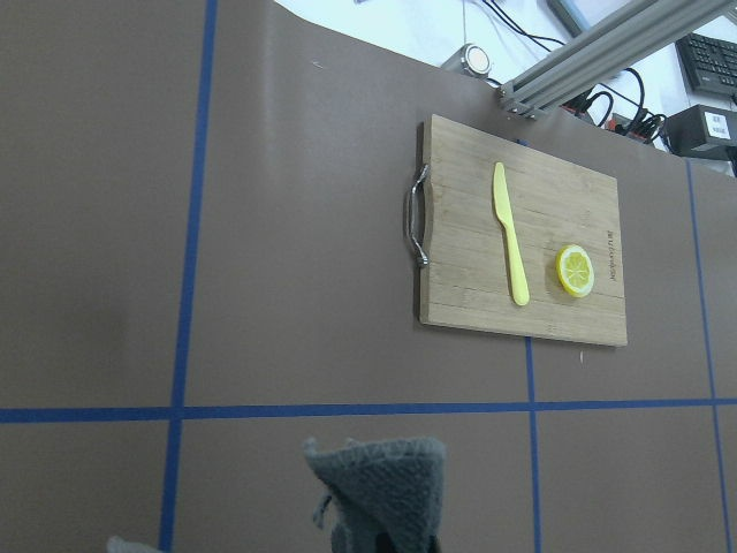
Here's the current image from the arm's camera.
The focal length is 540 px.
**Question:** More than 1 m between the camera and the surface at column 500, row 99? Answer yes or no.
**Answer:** no

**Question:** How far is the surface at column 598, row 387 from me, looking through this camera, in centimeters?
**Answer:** 68.9 cm, roughly.

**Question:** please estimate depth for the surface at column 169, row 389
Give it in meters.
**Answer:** About 0.432 m.

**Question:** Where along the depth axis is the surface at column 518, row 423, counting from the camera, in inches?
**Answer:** 24.1 in, roughly.

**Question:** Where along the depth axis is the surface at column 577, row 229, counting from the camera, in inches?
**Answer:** It's 27.5 in away.

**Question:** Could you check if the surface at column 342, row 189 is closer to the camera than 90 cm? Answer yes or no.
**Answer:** yes

